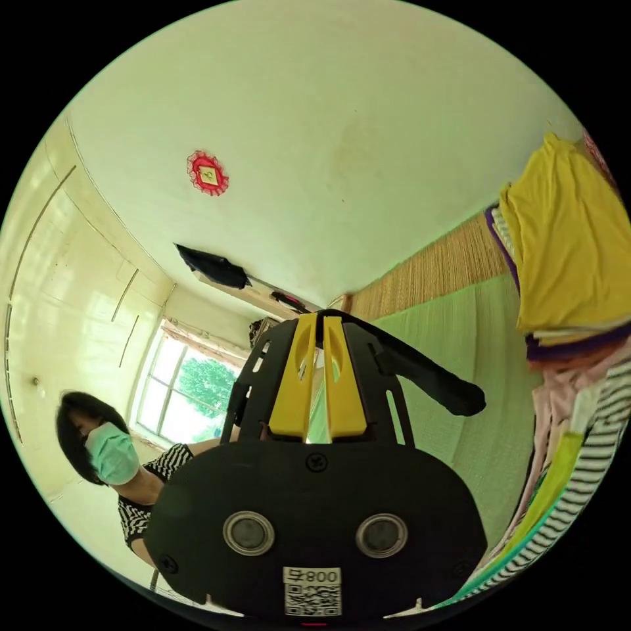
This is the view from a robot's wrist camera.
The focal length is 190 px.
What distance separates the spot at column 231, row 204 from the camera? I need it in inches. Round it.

The spot at column 231, row 204 lies at roughly 39 inches from the camera.

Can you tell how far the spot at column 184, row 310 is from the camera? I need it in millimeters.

The spot at column 184, row 310 has a depth from the camera of 3736 millimeters.

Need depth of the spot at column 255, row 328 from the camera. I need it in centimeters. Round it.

Along the camera's viewing axis, the spot at column 255, row 328 is 357 centimeters out.

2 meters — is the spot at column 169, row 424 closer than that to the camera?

No.

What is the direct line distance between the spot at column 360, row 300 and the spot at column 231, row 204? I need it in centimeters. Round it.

Going straight from the spot at column 360, row 300 to the spot at column 231, row 204 covers 117 centimeters.

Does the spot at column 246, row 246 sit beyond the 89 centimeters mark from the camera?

Yes.

